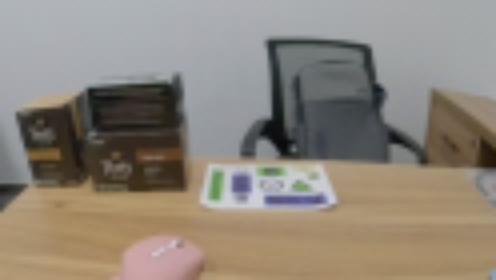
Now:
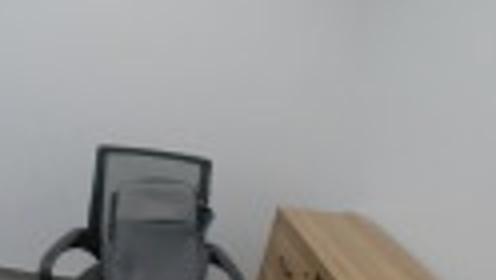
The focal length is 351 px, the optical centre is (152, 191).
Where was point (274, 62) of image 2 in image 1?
out of view
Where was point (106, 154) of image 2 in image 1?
[274, 46]
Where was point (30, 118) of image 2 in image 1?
[180, 31]
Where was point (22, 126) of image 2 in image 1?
[173, 40]
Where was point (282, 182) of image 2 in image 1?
[423, 72]
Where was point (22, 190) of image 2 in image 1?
hidden
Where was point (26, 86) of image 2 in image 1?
[169, 1]
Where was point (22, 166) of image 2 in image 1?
hidden
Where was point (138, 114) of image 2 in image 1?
[286, 13]
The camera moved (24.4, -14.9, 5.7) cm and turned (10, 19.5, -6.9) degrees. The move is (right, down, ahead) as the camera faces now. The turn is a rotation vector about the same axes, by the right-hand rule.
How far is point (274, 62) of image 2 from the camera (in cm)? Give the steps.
Same point in image 1: out of view, so can't triangulate
Depth ≈ 151.9 cm
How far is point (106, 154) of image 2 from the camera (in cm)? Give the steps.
Same point in image 1: (274, 46)
Lens distortion: too large to triangulate
Depth ≈ 126.1 cm
